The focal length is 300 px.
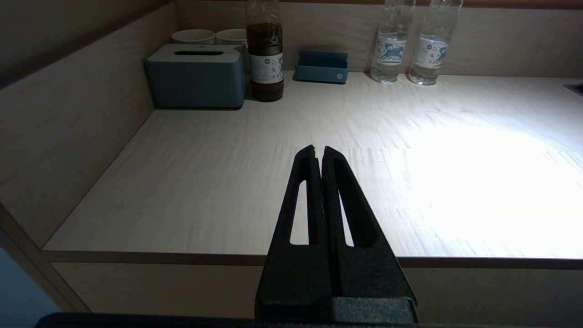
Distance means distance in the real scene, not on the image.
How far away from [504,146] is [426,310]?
29.9cm

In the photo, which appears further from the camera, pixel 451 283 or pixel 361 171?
pixel 361 171

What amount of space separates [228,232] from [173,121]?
0.282 m

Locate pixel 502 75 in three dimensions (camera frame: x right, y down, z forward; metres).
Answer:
(0.520, -0.228, 0.725)

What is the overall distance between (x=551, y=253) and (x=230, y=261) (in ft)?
1.139

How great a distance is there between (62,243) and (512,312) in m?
0.556

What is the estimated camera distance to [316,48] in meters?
0.690

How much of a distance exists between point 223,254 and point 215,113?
313mm

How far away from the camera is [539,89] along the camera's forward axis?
0.666 m

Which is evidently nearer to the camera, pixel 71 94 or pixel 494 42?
pixel 71 94

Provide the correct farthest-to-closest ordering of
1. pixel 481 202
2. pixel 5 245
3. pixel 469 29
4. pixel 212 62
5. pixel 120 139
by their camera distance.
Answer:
pixel 469 29 > pixel 212 62 > pixel 120 139 > pixel 481 202 > pixel 5 245

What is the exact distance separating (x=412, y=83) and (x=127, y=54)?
22.91 inches

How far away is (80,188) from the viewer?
1.192 ft

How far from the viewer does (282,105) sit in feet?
1.889

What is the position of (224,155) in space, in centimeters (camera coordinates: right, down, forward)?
(-10.2, -1.8, 44.4)

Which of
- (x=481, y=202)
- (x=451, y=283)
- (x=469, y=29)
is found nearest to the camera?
(x=451, y=283)

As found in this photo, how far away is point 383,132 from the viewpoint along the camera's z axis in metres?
0.506

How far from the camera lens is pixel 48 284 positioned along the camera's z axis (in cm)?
33.2

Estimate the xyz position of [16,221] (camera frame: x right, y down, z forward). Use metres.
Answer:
(-0.261, 0.051, 0.277)

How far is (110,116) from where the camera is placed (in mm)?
421

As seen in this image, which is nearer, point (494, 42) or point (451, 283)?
point (451, 283)

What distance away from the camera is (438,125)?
0.530m

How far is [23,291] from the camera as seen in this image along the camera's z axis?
0.331m
